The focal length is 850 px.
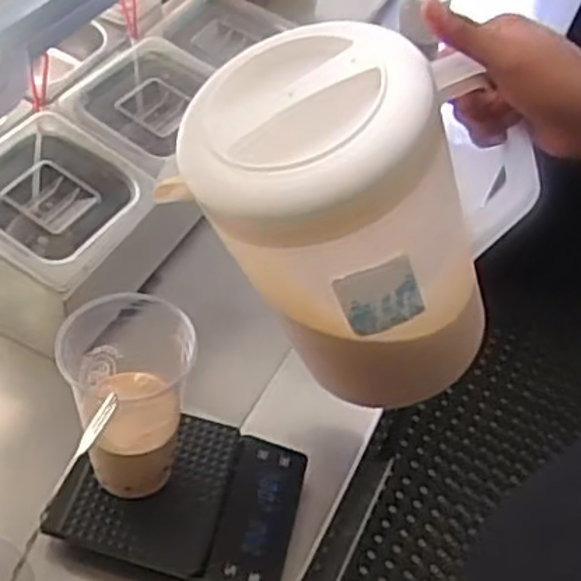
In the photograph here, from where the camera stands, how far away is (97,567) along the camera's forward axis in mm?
654

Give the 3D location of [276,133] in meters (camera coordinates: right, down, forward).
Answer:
(-0.009, -0.092, 0.489)

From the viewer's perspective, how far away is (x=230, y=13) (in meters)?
1.05

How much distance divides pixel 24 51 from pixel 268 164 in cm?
20.5

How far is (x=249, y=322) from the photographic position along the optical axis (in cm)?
95.7

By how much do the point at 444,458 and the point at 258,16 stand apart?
680 mm

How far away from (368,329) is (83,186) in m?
0.37

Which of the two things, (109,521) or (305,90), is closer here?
(305,90)

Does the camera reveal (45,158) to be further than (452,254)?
Yes

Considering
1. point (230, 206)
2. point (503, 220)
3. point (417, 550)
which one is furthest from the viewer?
point (503, 220)

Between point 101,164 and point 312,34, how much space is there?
357 mm

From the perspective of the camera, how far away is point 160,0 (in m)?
1.00

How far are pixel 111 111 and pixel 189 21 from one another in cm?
21.5

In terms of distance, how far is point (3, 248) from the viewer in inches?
28.38

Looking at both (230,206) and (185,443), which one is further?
(185,443)

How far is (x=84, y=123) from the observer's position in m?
0.85

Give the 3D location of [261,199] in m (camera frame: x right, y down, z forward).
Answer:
(-0.018, -0.052, 0.475)

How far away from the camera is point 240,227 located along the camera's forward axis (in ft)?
1.64

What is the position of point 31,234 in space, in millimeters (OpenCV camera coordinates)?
(-236, -51, 744)

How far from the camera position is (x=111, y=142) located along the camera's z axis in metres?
0.85

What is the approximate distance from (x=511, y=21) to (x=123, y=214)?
1.288ft

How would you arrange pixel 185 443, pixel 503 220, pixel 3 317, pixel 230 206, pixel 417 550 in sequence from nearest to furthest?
pixel 230 206 < pixel 417 550 < pixel 503 220 < pixel 185 443 < pixel 3 317

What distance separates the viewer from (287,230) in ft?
1.59
